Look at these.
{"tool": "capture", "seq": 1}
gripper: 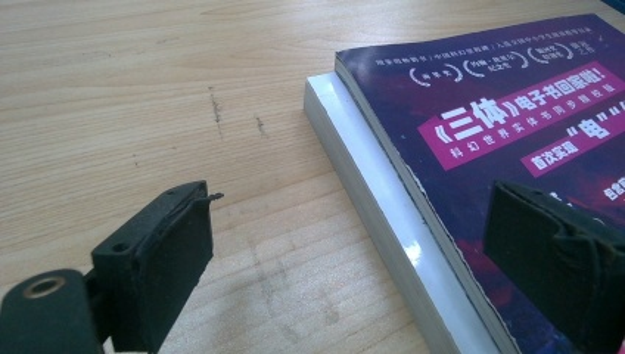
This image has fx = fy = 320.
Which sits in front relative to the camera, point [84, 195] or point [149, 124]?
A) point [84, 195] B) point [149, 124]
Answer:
A
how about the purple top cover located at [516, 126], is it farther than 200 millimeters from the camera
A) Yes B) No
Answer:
B
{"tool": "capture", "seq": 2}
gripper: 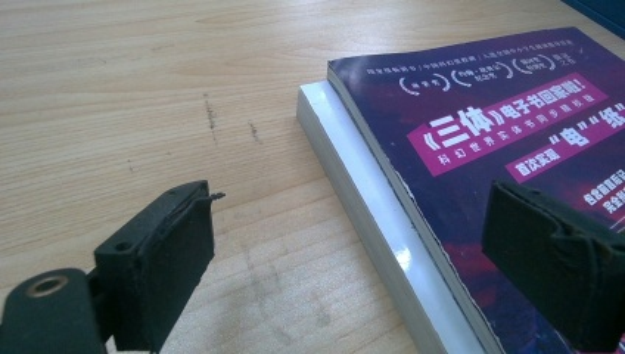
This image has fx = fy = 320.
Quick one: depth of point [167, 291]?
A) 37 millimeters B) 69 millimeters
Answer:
B
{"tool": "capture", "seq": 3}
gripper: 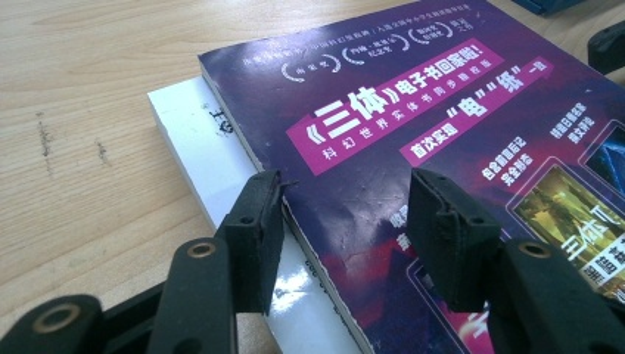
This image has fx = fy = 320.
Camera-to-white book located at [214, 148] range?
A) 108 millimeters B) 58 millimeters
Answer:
A
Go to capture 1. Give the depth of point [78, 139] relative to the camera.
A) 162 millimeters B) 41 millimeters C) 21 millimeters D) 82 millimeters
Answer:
A
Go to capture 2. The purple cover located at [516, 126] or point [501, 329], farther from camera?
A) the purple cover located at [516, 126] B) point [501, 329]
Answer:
A
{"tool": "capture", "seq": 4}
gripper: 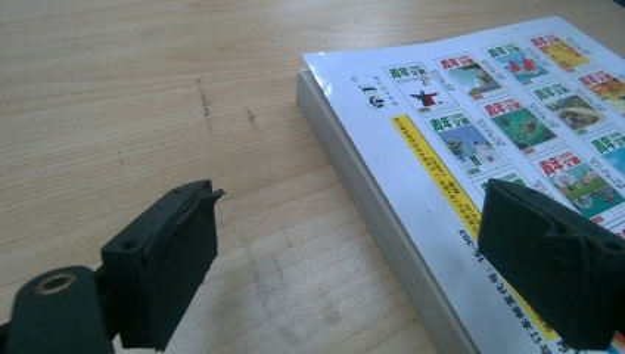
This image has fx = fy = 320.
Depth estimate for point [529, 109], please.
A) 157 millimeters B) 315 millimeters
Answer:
A
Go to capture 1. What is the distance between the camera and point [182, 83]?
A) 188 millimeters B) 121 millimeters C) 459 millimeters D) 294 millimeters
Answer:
A
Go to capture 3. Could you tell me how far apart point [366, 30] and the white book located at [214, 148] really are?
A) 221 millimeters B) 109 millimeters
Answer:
B
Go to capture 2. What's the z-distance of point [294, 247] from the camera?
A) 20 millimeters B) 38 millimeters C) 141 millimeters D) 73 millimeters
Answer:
C
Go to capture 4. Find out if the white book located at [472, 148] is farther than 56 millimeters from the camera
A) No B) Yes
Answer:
B
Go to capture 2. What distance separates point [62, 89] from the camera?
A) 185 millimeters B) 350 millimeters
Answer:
A
